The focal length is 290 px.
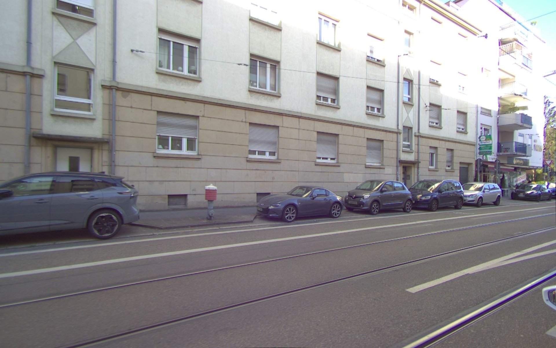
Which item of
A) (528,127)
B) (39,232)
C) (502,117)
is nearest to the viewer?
(39,232)

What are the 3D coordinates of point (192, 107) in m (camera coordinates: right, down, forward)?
(-3.76, -2.83, 12.20)

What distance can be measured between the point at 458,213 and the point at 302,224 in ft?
24.6

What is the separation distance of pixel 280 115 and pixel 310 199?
5.46m

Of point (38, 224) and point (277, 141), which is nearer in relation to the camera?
point (38, 224)

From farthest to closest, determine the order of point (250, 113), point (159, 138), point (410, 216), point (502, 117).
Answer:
point (502, 117) → point (159, 138) → point (250, 113) → point (410, 216)

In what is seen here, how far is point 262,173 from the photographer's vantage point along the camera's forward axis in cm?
1411

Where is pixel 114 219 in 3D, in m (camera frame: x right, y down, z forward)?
(-4.28, 1.07, 7.37)

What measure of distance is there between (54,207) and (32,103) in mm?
4918

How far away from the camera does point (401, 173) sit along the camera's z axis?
21200 millimetres

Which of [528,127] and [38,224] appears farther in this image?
[528,127]

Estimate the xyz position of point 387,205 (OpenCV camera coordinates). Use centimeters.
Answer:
(512, 135, 1364)

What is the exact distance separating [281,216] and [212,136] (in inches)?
194

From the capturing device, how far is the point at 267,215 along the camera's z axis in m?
11.1

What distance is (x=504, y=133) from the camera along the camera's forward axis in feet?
102

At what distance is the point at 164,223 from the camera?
28.2 ft

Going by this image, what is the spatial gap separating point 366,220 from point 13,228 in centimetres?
977

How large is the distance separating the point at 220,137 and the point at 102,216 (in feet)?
21.3

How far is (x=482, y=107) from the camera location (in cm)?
2736

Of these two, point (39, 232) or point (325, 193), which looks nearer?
point (39, 232)

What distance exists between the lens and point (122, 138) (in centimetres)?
1080

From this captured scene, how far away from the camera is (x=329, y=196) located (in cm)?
1151

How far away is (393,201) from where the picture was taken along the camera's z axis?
13765mm
